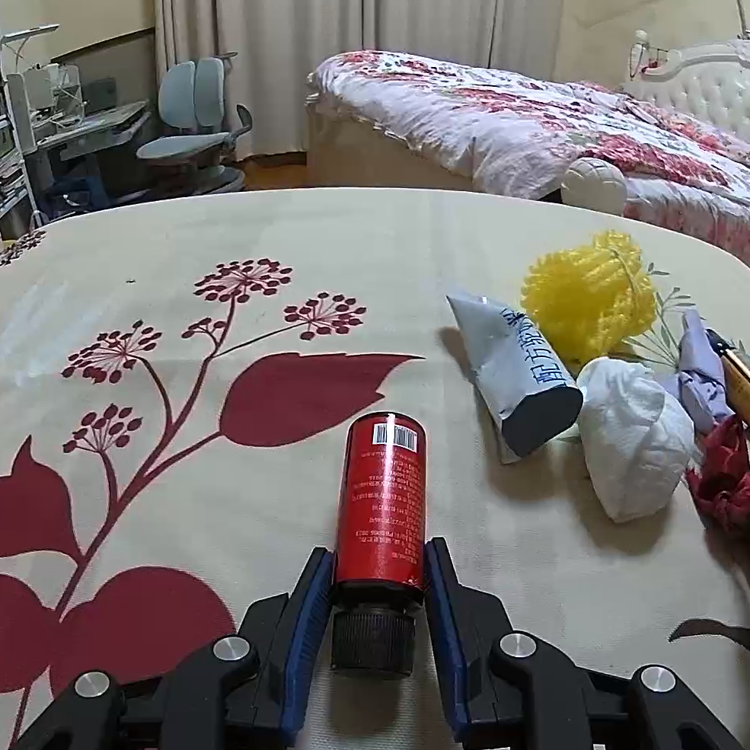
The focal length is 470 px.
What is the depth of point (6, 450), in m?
0.16
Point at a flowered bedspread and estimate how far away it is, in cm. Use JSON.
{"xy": [504, 129], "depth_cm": 58.2}
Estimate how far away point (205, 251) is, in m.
0.28
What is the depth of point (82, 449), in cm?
16.4
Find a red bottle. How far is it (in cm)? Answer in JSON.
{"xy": [381, 518], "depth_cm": 11.1}
